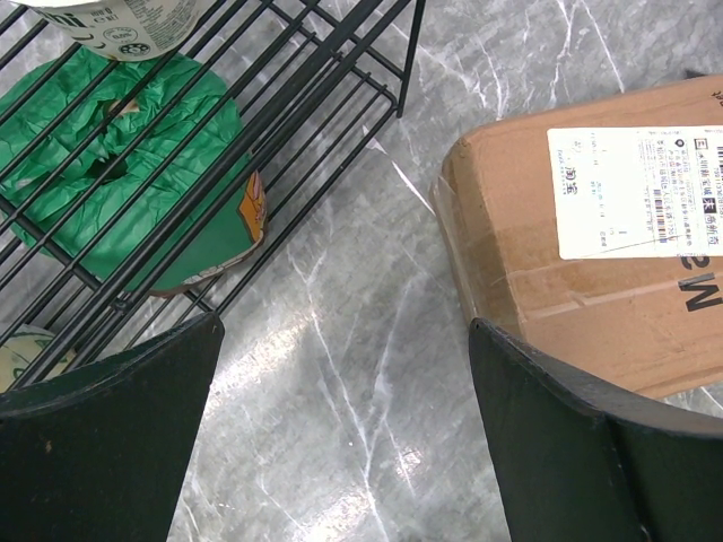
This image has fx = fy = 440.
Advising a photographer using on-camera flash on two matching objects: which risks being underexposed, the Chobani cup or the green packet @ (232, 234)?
the green packet

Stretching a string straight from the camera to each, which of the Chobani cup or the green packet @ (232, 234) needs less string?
the Chobani cup

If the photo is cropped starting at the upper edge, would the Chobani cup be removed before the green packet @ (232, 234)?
yes

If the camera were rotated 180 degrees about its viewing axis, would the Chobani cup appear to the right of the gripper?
yes

